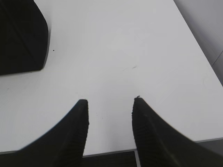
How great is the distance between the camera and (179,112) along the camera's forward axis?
12.77 inches

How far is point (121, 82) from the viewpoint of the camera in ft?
1.197

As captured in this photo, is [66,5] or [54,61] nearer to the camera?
[54,61]

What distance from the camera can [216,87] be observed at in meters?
0.347

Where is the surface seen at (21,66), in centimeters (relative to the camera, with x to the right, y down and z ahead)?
(-19.0, -2.3, 36.1)

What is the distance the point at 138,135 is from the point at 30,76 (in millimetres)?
349

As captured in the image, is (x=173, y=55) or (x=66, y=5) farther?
(x=66, y=5)

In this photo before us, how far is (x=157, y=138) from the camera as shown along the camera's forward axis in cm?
7.2

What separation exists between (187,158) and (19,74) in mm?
411

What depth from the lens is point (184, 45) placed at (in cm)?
40.5

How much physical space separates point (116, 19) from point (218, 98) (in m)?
0.304

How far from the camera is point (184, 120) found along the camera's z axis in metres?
0.316

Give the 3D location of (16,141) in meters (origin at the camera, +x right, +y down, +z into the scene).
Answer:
(-0.177, 0.119, 0.318)

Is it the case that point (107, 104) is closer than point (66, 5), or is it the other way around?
point (107, 104)

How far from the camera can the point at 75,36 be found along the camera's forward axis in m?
0.441

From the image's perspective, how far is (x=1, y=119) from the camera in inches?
13.42

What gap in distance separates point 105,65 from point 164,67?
131 mm
